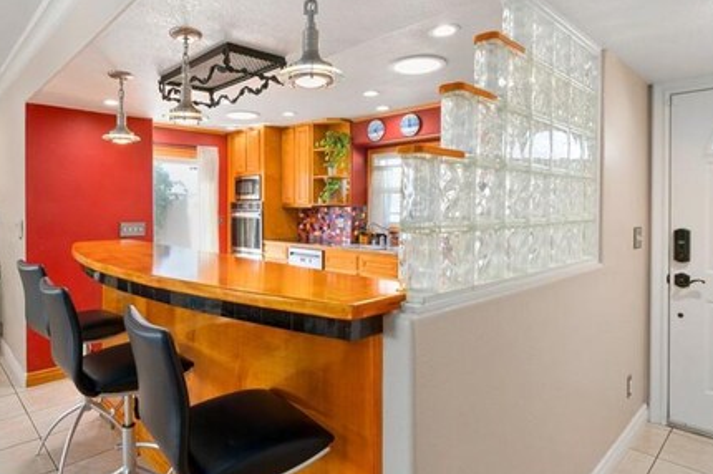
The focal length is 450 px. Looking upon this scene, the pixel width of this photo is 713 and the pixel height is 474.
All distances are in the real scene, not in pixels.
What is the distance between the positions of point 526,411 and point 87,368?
67.3 inches

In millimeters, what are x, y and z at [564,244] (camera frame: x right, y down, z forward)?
(913, 24, 2120)

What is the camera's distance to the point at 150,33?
1.97 m

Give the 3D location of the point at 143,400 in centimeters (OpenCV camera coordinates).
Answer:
(-62, 47, 128)

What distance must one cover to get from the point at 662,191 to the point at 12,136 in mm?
4756

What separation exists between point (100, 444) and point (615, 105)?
11.3 ft

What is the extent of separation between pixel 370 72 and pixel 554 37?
1.18 m

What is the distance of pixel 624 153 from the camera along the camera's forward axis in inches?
107

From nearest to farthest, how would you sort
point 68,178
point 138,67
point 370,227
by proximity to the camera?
point 138,67
point 68,178
point 370,227

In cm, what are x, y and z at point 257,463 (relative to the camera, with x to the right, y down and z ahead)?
(-26, 58, 119)

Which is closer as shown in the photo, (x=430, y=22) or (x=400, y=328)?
(x=400, y=328)

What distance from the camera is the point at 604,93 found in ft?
7.89

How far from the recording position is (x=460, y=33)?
216cm

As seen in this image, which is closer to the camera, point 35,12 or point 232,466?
point 232,466

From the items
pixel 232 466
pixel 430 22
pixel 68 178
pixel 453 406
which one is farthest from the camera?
pixel 68 178

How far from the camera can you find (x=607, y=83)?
8.00 feet

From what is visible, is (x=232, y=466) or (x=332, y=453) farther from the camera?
(x=332, y=453)

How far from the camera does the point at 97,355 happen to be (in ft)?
6.22

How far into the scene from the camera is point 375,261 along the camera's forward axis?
4318 millimetres

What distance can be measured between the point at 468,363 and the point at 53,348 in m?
1.63

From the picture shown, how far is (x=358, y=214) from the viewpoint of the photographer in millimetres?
5063

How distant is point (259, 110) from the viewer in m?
4.00

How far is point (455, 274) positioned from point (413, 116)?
10.5 ft
